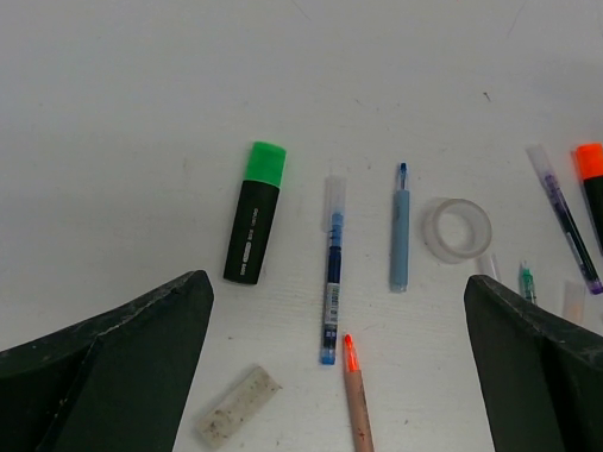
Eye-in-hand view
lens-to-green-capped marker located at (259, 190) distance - 13.3 inches
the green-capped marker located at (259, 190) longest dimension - 4.1 inches
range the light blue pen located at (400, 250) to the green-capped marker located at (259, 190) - 4.5 inches
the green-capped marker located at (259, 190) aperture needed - 1.0 inches
